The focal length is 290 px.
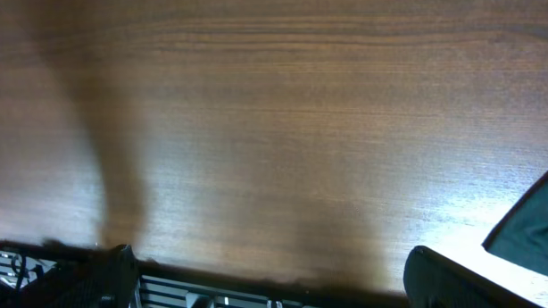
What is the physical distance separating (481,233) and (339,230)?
15.8 cm

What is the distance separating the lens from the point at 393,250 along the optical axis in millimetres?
359

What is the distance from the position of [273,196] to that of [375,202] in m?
0.126

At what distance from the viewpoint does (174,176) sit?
1.339 ft

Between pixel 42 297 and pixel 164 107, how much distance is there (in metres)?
0.352

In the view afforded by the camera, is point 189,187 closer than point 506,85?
No

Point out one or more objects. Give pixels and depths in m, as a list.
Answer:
- dark cloth (532,227): 0.311 m

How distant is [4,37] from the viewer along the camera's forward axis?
1.377ft

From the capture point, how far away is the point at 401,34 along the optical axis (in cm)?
29.8

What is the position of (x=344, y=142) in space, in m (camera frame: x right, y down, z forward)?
(0.083, -0.014, 0.340)

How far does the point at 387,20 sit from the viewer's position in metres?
0.297

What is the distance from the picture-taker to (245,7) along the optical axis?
328mm

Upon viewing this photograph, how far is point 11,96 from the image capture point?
1.459 ft

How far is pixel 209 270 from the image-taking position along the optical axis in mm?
436

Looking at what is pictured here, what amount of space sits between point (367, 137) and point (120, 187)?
364 millimetres

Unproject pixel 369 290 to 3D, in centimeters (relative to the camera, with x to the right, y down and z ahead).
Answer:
(12.5, 18.0, 38.1)

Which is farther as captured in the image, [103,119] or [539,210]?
[103,119]

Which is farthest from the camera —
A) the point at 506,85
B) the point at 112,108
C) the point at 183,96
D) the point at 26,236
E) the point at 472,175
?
the point at 26,236
